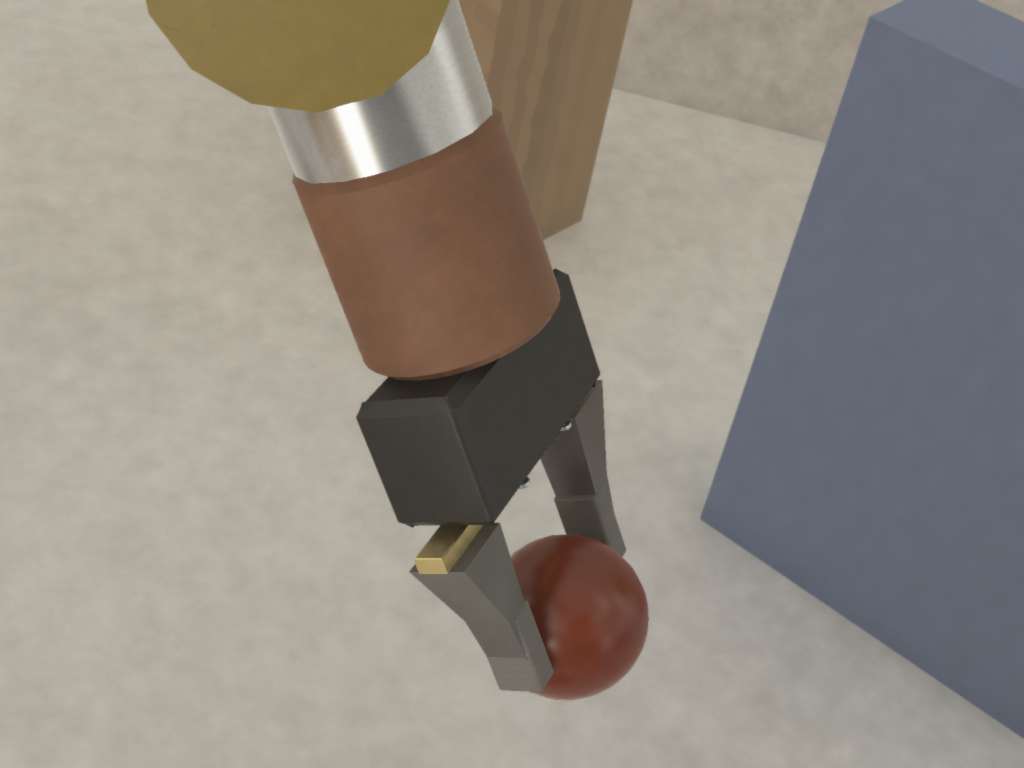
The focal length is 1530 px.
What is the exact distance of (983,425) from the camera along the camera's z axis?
2118mm

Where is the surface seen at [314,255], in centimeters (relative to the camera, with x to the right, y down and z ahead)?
(-38.0, -24.7, 295.6)

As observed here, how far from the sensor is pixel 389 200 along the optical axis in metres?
0.430

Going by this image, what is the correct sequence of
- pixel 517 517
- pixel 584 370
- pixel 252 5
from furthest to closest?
pixel 517 517
pixel 584 370
pixel 252 5

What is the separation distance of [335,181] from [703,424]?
235.3 cm

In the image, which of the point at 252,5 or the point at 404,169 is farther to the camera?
the point at 404,169

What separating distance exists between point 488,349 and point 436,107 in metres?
0.073

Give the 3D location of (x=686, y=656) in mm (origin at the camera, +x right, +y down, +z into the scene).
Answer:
(262, 409, 2305)

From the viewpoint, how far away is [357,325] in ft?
1.515

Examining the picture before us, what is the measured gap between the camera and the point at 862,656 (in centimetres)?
236.7

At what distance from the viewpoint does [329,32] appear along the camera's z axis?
40.3 centimetres

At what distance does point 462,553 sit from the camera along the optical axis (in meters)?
0.465

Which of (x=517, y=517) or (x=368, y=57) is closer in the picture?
(x=368, y=57)

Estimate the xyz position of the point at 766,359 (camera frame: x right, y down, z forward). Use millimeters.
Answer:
(385, -37, 2321)

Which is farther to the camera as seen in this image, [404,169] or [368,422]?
[368,422]

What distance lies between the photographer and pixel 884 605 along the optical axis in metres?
2.360

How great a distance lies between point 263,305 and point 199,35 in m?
2.431

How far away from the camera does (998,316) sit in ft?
6.683

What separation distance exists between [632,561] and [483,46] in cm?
91.9

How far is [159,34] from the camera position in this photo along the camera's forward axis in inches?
139.36

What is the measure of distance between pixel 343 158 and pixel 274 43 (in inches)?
1.53

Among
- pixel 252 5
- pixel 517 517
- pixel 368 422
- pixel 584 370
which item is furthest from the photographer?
pixel 517 517

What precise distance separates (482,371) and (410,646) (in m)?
1.816
